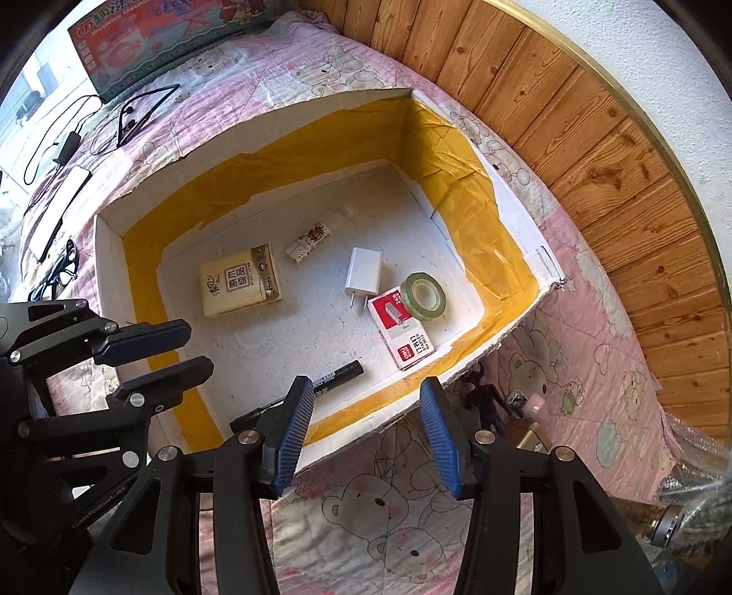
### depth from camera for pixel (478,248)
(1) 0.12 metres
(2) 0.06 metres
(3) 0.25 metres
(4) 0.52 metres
(3) 0.25 metres

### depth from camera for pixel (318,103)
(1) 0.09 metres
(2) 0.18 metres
(2) 0.18 metres

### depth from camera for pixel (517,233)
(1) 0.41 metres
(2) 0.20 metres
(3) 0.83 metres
(2) 0.20 metres

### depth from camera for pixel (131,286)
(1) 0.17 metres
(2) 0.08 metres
(1) 0.17 metres

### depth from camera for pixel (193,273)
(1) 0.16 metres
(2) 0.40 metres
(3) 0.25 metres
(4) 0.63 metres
(3) 0.25 metres

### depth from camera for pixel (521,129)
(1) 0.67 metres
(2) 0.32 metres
(2) 0.32 metres

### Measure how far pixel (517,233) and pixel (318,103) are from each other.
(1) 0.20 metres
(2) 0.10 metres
(1) 0.20 metres

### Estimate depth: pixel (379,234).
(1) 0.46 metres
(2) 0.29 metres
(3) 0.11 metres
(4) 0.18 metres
(2) 0.29 metres

